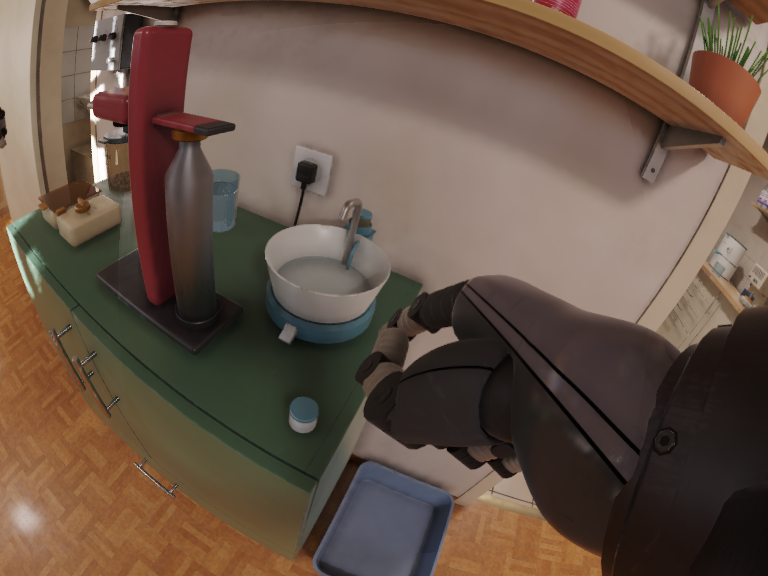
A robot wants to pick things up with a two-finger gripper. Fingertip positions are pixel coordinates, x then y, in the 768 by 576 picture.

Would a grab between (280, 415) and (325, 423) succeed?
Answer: Yes

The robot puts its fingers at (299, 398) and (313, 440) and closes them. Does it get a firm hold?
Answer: Yes

